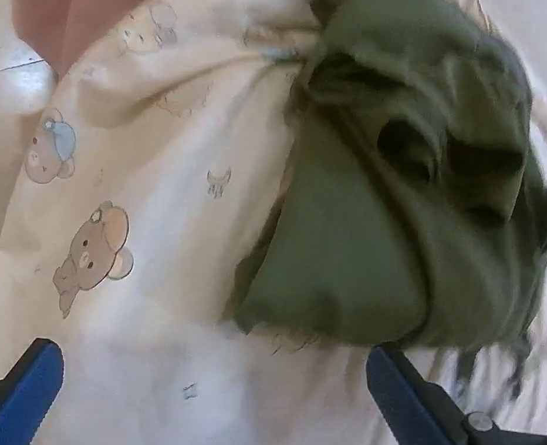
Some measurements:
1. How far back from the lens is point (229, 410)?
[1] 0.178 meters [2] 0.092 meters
1
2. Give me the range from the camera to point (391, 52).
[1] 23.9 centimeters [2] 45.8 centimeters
1
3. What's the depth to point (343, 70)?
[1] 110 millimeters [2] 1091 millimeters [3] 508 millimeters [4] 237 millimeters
4
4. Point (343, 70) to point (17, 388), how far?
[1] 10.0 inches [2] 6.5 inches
1
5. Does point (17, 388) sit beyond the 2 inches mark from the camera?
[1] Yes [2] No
1
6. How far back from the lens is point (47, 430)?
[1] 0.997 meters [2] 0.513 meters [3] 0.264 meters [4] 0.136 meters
4
